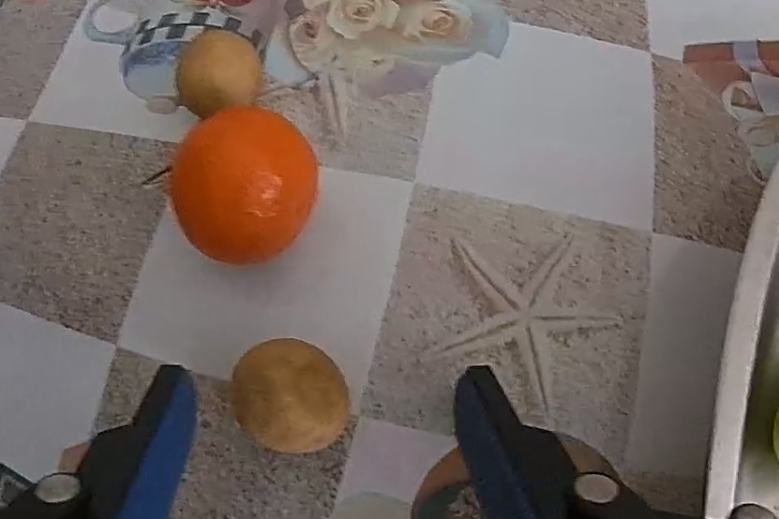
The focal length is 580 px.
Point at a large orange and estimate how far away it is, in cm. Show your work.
Position in the image: (241, 189)
Endpoints: (243, 106), (243, 263)
Size in the image = 263 - 106 = 157 px
Real size ~ 3.6 cm
Depth = focal length * real size / size in the image = 580 * 3.6 / 157 = 13.3 cm
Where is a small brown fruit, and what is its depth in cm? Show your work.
Position in the image: (288, 392)
Endpoints: (231, 395), (348, 395)
Size in the image = 348 - 231 = 117 px
Real size ~ 2.5 cm
Depth = focal length * real size / size in the image = 580 * 2.5 / 117 = 12.4 cm
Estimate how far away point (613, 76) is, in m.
0.15
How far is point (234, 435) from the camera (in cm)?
13.3
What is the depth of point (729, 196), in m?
0.13
